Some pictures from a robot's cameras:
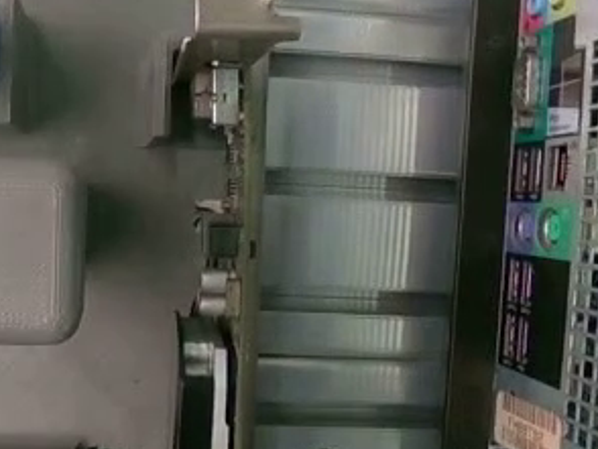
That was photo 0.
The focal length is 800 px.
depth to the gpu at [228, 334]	19.4 cm.
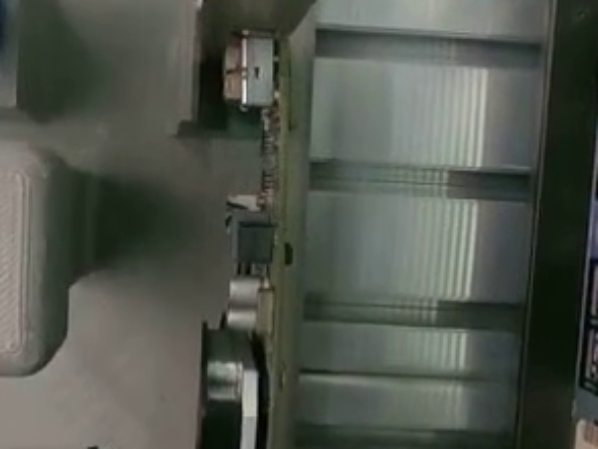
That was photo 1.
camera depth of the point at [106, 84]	23.0 cm.
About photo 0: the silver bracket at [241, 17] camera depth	14.4 cm.
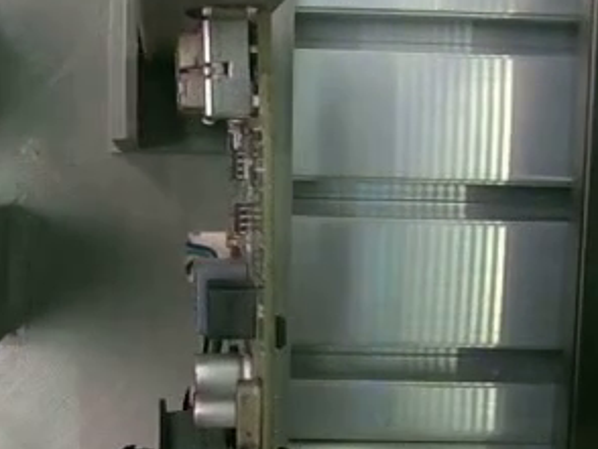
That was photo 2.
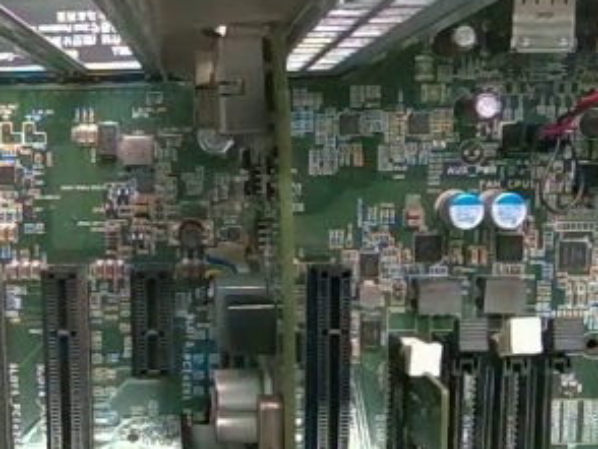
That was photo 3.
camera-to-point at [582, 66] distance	19.3 cm.
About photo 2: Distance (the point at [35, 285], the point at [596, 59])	13.6 cm.
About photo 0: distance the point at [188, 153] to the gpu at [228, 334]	8.9 cm.
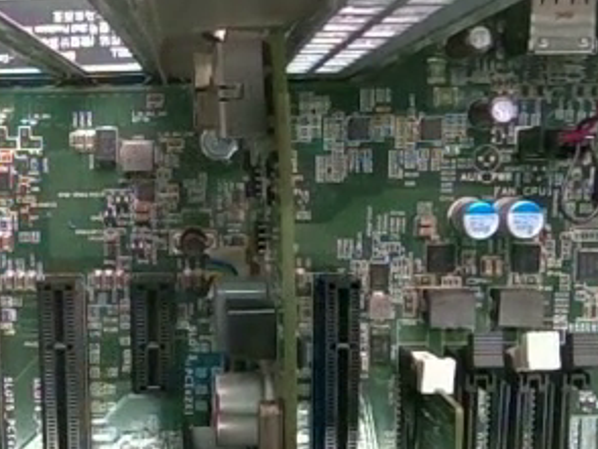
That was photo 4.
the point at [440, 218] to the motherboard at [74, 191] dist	8.2 cm.
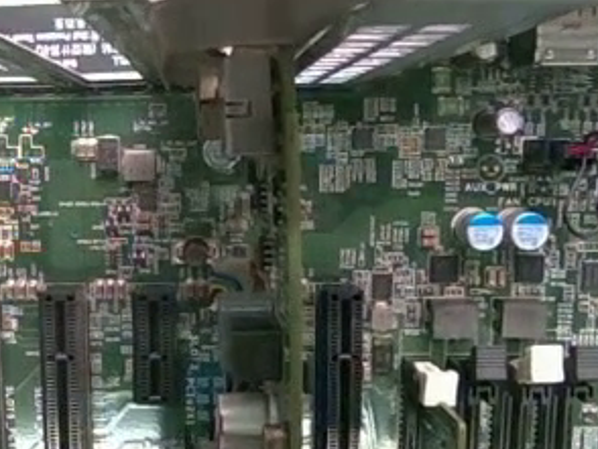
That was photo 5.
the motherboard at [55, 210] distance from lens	17.4 cm.
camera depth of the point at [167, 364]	17.4 cm.
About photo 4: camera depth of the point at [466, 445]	18.8 cm.
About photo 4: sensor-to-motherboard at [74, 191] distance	17.6 cm.
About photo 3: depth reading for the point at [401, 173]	19.2 cm.
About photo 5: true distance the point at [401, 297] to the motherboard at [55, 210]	8.0 cm.
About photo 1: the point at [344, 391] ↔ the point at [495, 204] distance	7.3 cm.
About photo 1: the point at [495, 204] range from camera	25.4 cm.
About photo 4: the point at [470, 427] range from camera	18.7 cm.
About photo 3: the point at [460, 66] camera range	19.1 cm.
